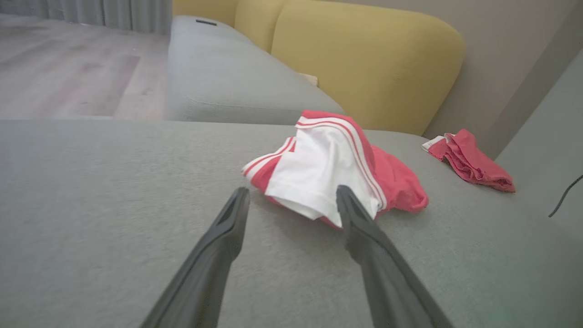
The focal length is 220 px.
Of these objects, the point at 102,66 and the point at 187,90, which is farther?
the point at 102,66

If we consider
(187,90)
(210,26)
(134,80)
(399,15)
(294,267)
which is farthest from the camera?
(210,26)

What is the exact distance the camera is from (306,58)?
1.104 m

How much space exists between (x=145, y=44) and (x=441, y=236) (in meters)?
3.029

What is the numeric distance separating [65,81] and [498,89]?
203.2cm

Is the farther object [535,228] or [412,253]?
[535,228]

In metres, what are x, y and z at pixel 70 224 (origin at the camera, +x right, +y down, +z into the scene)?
(-0.179, 0.041, 0.172)

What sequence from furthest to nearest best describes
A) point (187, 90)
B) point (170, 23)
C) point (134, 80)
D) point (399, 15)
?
point (170, 23)
point (134, 80)
point (399, 15)
point (187, 90)

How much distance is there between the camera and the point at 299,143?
0.240 m

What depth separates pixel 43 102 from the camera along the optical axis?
979 millimetres

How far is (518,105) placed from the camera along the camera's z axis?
2.272 feet

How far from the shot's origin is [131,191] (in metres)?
0.212

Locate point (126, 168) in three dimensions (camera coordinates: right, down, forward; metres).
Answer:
(-0.178, -0.005, 0.237)

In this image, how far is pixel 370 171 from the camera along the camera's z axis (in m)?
0.230

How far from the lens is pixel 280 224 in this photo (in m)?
0.222

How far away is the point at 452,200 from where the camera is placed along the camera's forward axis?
1.132 ft

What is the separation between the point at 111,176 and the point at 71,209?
1.91 inches

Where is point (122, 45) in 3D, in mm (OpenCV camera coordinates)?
(-1627, -1234, 2067)

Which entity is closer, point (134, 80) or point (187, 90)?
point (187, 90)

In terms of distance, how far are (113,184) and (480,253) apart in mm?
427

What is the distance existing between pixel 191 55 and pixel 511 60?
106.5 centimetres

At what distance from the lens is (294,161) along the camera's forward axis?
8.36 inches

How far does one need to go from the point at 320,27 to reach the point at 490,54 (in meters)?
0.662
